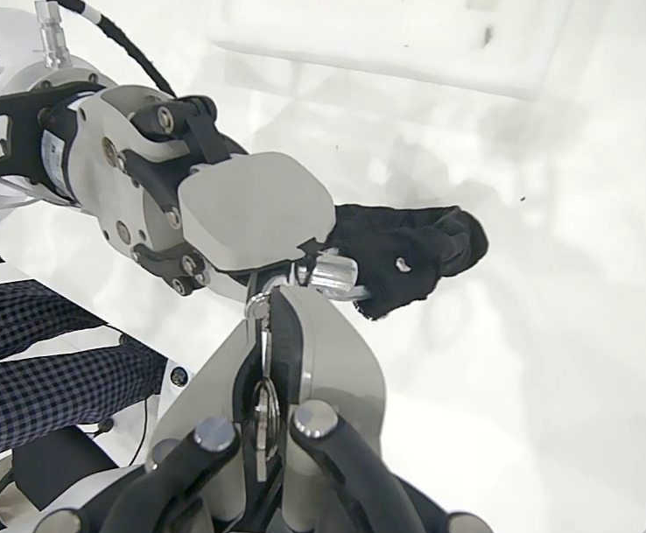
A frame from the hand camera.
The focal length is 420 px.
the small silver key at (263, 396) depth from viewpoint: 11 cm
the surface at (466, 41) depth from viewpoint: 34 cm
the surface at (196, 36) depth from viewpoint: 46 cm
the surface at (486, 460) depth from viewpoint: 43 cm
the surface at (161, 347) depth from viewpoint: 58 cm
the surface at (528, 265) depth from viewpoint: 38 cm
